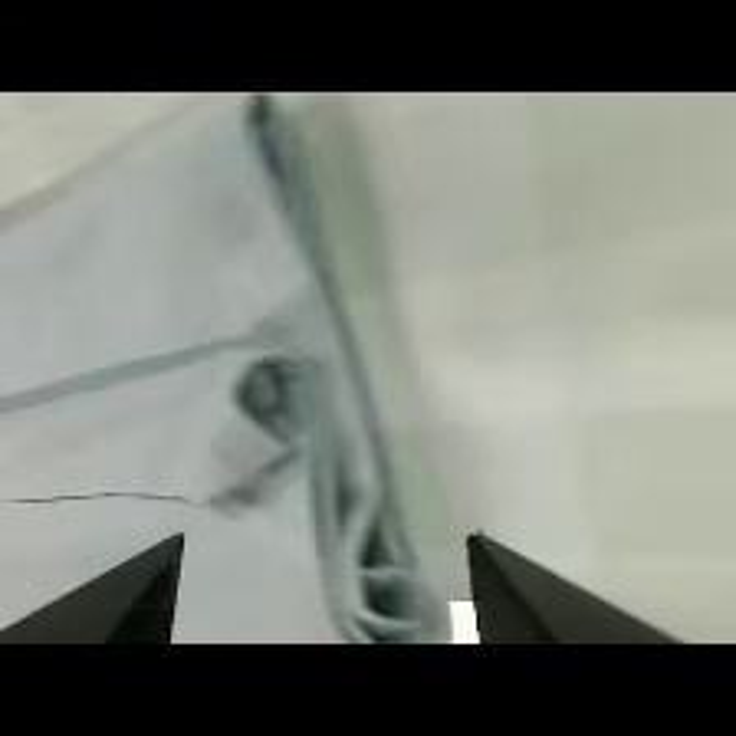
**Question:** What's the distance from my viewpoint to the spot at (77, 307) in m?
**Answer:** 0.271 m

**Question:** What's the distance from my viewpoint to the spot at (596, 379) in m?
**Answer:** 0.177 m

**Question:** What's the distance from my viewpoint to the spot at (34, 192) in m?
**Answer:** 0.260 m

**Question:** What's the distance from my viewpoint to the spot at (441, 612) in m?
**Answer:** 0.234 m

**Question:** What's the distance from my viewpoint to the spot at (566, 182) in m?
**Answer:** 0.163 m

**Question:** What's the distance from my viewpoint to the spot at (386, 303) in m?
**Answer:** 0.200 m

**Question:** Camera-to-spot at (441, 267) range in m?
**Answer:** 0.187 m

